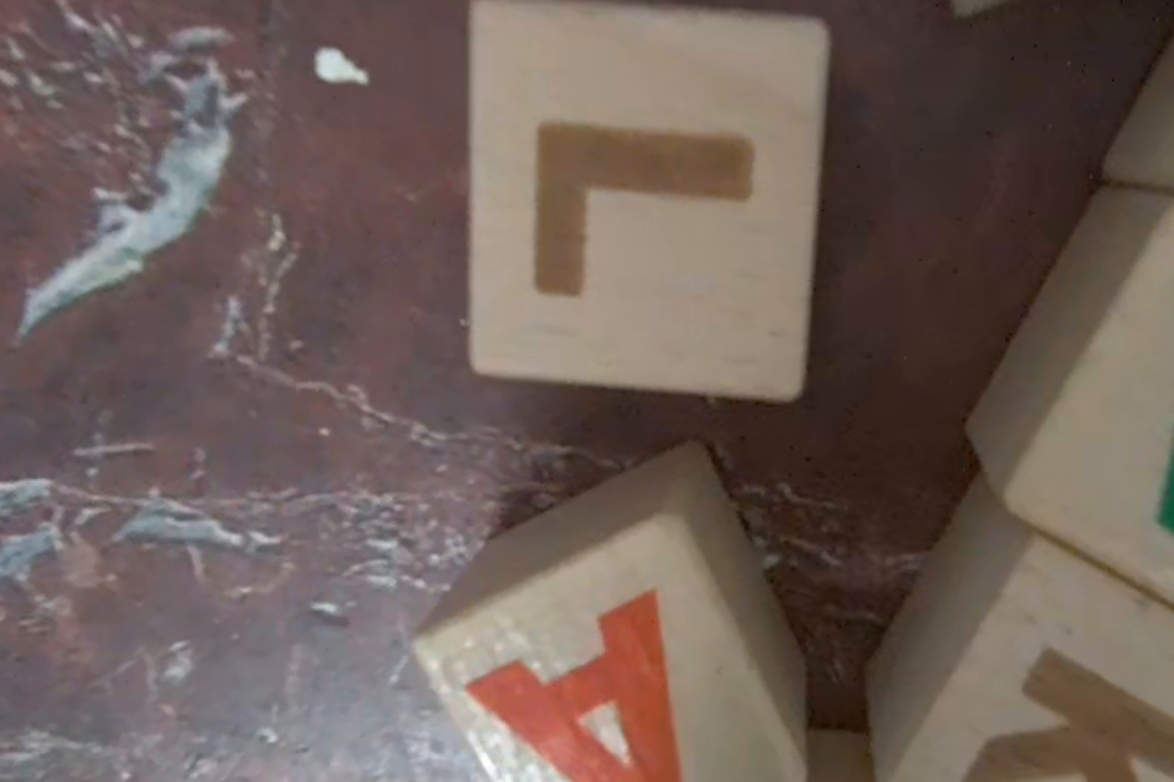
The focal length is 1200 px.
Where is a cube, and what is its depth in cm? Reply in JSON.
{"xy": [639, 117], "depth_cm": 10.1}
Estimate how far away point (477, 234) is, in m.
0.104
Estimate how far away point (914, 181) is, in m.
0.130
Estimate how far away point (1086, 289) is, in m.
0.115
